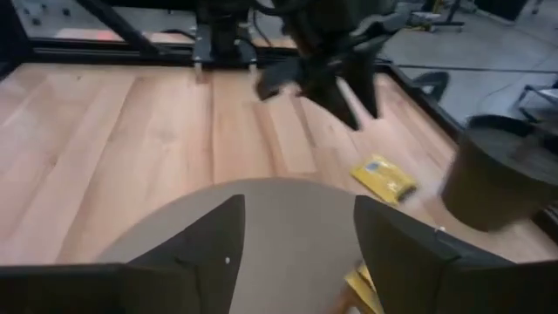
The distance from the camera to the surface at (193, 93) comes out to 48.9 centimeters.
The depth of the surface at (309, 245) is 28.9 centimeters.
Measured from the camera, the surface at (56, 141) is 36.4 centimeters away.
